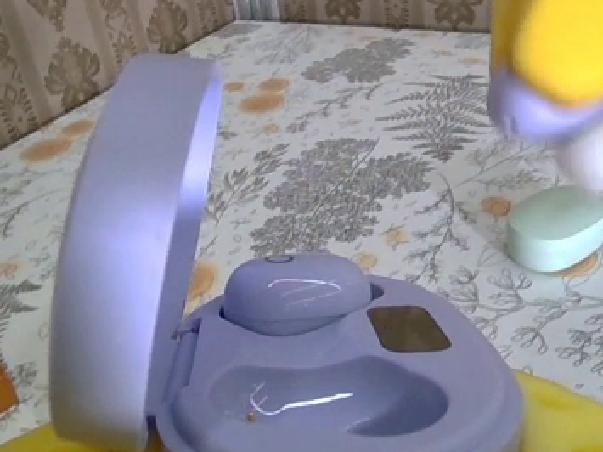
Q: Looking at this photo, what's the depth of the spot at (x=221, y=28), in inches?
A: 31.7 in.
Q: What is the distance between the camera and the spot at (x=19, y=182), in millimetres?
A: 504 mm.
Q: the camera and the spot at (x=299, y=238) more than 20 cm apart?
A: Yes.
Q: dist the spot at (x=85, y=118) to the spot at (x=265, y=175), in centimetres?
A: 21.9 cm.
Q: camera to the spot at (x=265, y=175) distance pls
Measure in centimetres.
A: 46.5 cm.
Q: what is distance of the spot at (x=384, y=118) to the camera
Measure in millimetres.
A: 519 mm.
